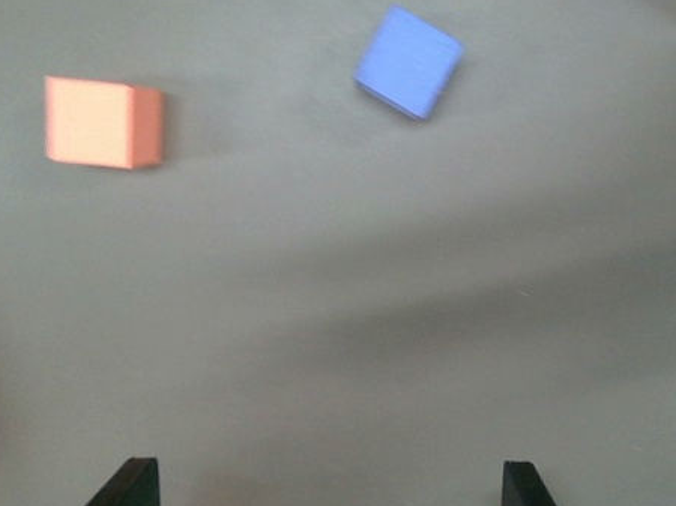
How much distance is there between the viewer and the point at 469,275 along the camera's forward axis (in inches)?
19.62

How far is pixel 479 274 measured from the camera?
0.497 meters

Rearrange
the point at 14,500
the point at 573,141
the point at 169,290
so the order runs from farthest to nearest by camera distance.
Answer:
the point at 14,500 > the point at 169,290 > the point at 573,141

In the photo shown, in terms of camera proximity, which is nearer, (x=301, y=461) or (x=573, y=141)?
(x=573, y=141)

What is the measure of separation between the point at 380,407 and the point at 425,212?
18.2cm

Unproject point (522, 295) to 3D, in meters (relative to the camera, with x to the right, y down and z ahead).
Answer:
(0.160, 0.037, 0.499)

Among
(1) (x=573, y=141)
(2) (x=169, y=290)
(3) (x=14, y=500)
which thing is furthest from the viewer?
(3) (x=14, y=500)

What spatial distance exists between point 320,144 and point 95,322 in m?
0.256

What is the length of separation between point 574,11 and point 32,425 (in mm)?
598

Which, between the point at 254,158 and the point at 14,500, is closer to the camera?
the point at 254,158

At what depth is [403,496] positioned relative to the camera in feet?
1.785

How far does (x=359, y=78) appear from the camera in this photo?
1.362ft

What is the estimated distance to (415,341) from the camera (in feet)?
1.683

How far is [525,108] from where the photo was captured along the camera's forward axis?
0.468 metres

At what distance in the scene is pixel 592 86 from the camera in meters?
0.461

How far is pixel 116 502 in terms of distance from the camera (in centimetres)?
12.8

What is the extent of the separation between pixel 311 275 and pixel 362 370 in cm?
9.8

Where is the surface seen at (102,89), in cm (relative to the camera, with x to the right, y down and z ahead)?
(-16.8, -11.7, 42.5)

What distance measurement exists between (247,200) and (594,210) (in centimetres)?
29.4

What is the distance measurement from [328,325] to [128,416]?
0.206 meters

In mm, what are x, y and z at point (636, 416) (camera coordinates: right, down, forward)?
(272, 150, 514)

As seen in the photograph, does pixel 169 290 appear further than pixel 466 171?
Yes

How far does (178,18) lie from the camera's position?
18.61 inches
